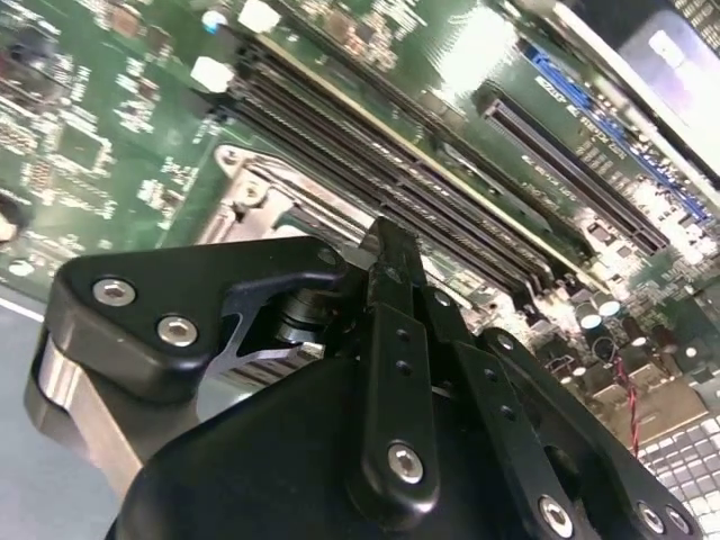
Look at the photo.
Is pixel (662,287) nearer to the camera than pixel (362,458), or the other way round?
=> pixel (362,458)
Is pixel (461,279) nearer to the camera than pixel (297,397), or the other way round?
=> pixel (297,397)
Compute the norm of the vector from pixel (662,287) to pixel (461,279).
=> 0.086 m
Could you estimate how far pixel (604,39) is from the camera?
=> 0.069 m
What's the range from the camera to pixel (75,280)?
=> 0.070 m
